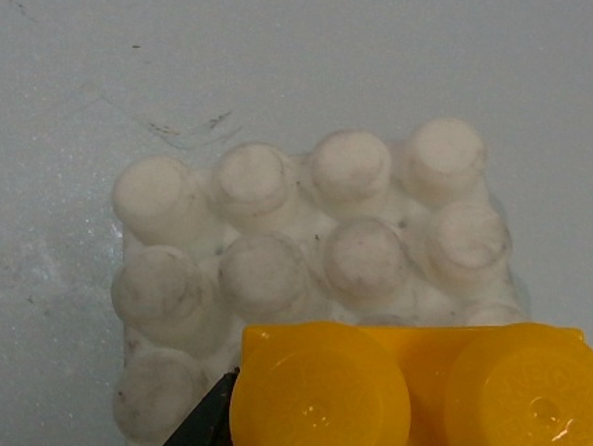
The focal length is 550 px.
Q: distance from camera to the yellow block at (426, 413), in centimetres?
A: 8.0 centimetres.
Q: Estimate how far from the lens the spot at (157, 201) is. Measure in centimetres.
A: Somewhere near 15.5 centimetres.
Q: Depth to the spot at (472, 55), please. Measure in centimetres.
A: 21.7 centimetres, roughly.
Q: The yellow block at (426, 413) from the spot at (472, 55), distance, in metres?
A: I'd say 0.176 metres.
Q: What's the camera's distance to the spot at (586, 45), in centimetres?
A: 21.7 centimetres, roughly.
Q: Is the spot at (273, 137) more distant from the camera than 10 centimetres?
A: yes
